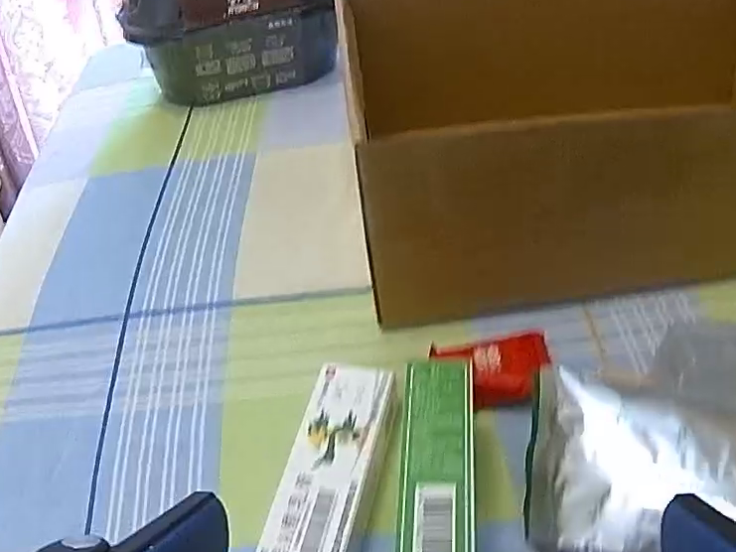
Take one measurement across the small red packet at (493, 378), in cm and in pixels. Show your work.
True size ~ 3.7 cm
Edge pixels: (487, 341), (499, 407)
Size in pixels = sqrt((499 - 487)**2 + (407 - 341)**2) = 67 px
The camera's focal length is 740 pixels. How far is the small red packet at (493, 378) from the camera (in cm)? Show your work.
Depth = focal length * true size / size in pixels = 740 * 3.7 / 67 = 40.9 cm
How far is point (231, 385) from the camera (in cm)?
40.9
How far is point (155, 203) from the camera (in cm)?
53.1
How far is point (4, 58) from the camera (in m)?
1.391
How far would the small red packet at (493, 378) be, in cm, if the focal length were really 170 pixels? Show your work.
Depth = focal length * true size / size in pixels = 170 * 3.7 / 67 = 9.4 cm
